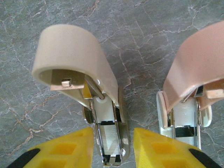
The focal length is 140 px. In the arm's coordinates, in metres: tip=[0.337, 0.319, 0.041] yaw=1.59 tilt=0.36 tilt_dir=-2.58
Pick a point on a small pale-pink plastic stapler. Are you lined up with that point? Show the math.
Small pale-pink plastic stapler: pixel (70, 45)
Going straight down, the gripper lands at: (115, 131)
Gap right in the picture ≈ -0.005 m
Gap up in the picture ≈ 0.054 m
Picture right, in the arm's axes = (cos(yaw), sin(yaw)) = (cos(1.59), sin(1.59)) = (-0.019, 1.000)
Picture up, in the arm's axes = (-sin(yaw), cos(yaw)) = (-1.000, -0.019)
Move = gap right × picture right + gap up × picture up = -0.005 × (-0.019, 1.000) + 0.054 × (-1.000, -0.019) = (-0.054, -0.006) m
Target = tip + move = (0.337, 0.319) + (-0.054, -0.006) = (0.283, 0.313) m
Length of the move = √((-0.054)² + (-0.006)²) = 0.054 m
Lined up (within 0.02 m)? 0.054 ≥ 0.02, so no
